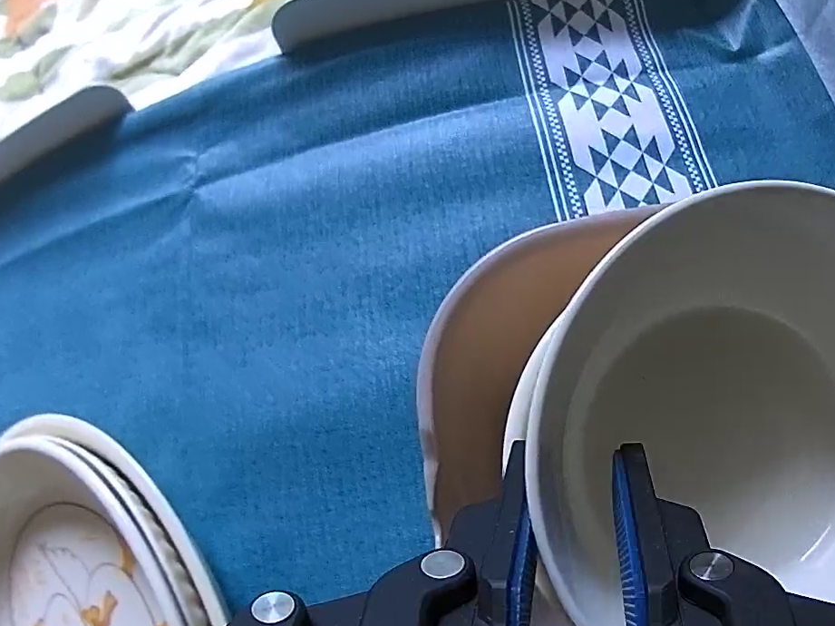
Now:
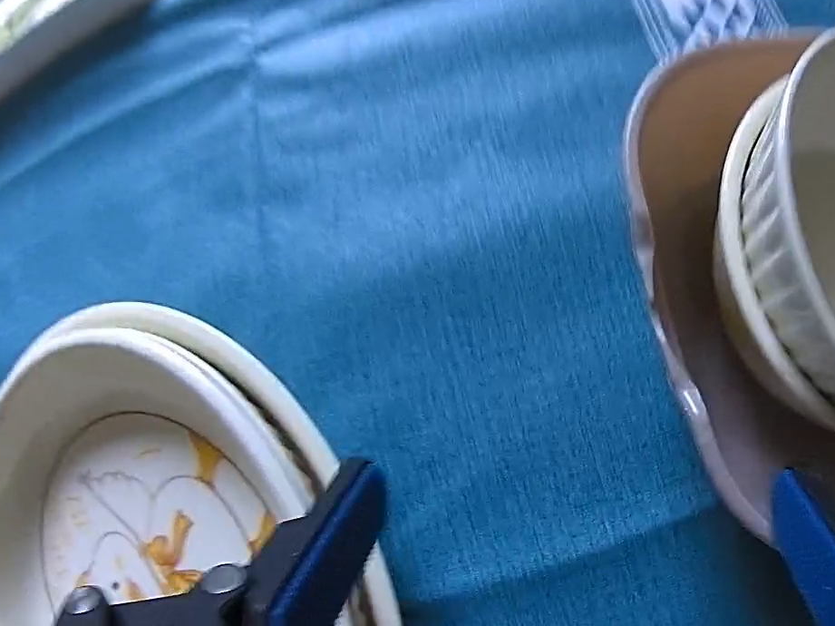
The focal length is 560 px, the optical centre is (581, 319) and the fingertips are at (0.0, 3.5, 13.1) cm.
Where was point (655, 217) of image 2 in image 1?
[440, 431]
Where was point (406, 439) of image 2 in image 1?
[285, 566]
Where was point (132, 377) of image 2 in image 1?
[71, 483]
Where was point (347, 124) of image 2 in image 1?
[260, 270]
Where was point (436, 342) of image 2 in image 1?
[313, 487]
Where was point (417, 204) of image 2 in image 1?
[307, 358]
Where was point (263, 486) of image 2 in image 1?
[152, 593]
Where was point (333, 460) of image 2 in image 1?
[209, 582]
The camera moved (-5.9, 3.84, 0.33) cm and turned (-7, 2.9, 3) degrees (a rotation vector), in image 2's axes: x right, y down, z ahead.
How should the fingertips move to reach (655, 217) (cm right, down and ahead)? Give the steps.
Match in image 1: (440, 431)
Lens distortion: small
Corrected for the turn = (440, 431) rotated by (7, -2.9, -3) degrees = (416, 370)
Disparity in x = 416 - 655 = -239 px
Pixels from centre = 416 - 581 = -165 px
Depth = (focal length * move right - pixels from centre * move ahead) / disparity = (560 * (-5.9) - (-165) * 0.33) / (-239) = (-3304 - (-54.45)) / (-239) = -3249.55 / (-239) = 13.6 cm
Right of the camera = (x - centre x) * depth / focal length = (655 - 581) * 13.6 / 560 = 1.8 cm
Down from the camera = (y - centre y) * depth / focal length = (217 - 319) * 13.6 / 560 = -2.5 cm
From the fingertips = (right, down, depth) - fingertips = (1.8, -2.5, 13.6) - (0.0, 3.5, 13.1) = (1.8, -6.0, 0.5) cm
Between the fingers? no
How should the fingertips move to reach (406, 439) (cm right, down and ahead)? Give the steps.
Match in image 1: (285, 566)
Lens distortion: too large to triangulate
Depth by eye: about 17.7 cm
Right of the camera: about -5.8 cm
Down from the camera: about 4.0 cm
From the fingertips = (right, down, depth) - fingertips = (-5.8, 4.0, 17.7) - (0.0, 3.5, 13.1) = (-5.8, 0.5, 4.6) cm
Between the fingers? no
